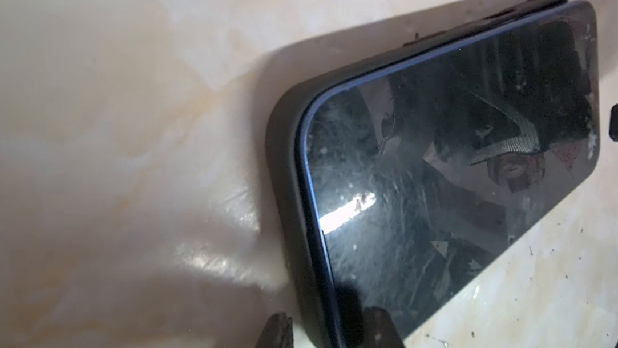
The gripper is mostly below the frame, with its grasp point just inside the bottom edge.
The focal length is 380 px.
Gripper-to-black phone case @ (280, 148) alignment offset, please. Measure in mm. left: 9, then up: 43
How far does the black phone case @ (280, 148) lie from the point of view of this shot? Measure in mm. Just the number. 87
